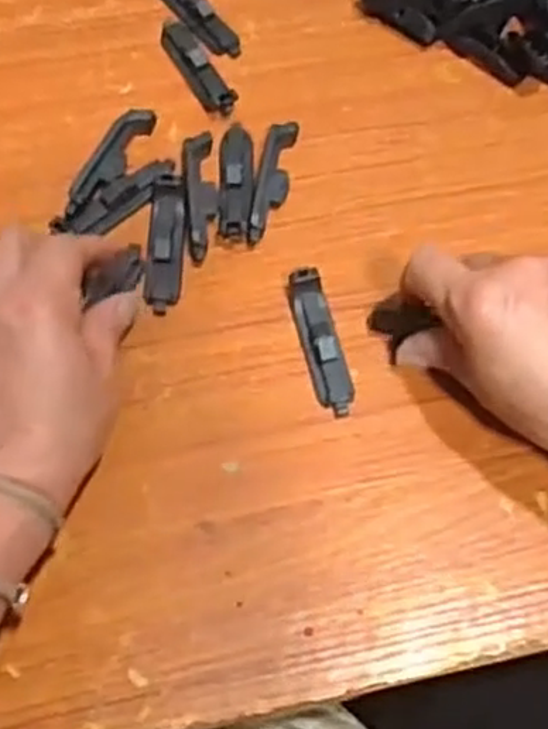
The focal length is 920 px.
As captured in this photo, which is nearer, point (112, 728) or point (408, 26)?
point (112, 728)

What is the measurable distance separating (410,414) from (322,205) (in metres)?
0.126

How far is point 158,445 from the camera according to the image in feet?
1.440

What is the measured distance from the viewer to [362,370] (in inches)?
17.87

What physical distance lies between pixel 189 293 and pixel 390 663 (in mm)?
205

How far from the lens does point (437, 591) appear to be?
0.414m

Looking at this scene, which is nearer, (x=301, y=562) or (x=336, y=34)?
(x=301, y=562)

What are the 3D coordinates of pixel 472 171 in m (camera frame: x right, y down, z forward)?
(0.110, -0.106, 0.500)

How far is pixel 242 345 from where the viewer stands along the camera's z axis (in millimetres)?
459

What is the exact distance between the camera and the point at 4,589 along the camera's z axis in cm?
36.0

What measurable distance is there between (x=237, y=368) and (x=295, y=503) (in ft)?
0.242

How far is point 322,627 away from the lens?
0.407 m

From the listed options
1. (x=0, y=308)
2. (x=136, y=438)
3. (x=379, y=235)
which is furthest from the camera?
(x=379, y=235)

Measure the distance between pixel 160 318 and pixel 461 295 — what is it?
160 mm

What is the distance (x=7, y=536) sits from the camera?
0.360m

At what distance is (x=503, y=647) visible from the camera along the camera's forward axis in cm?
40.2

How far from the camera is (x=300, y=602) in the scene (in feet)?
1.346

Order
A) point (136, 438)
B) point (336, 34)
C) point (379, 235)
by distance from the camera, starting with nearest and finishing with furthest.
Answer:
point (136, 438) → point (379, 235) → point (336, 34)

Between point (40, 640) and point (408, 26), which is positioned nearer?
point (40, 640)

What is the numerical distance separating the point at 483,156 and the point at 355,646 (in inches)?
10.70

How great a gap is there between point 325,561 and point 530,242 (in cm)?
20.0

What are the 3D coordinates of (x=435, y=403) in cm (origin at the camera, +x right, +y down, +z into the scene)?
(8.0, 1.9, 45.1)

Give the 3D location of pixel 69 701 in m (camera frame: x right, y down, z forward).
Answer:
(-0.086, 0.143, 0.397)
